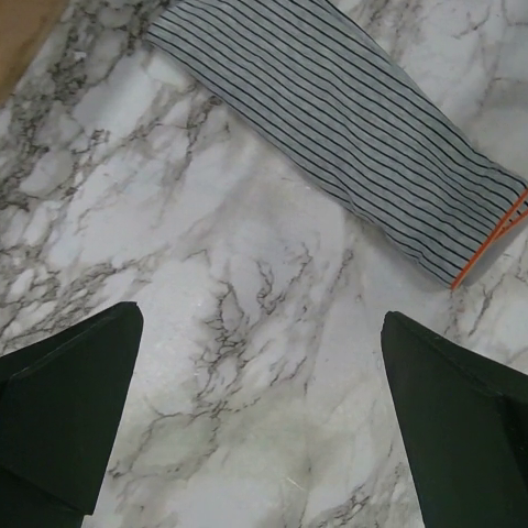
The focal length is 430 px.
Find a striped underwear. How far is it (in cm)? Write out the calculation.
Position in the image: (293, 65)
Endpoints: (301, 168), (393, 63)
Apparent size = sqrt((393 - 301)^2 + (168 - 63)^2) = 140 px
Actual size ≈ 8.6 cm
Depth = focal length * actual size / apparent size = 430 * 8.6 / 140 = 26.4 cm
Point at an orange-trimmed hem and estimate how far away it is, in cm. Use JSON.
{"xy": [501, 228], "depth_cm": 25.2}
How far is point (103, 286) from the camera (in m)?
0.283
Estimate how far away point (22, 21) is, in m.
0.279
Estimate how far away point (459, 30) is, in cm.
29.3
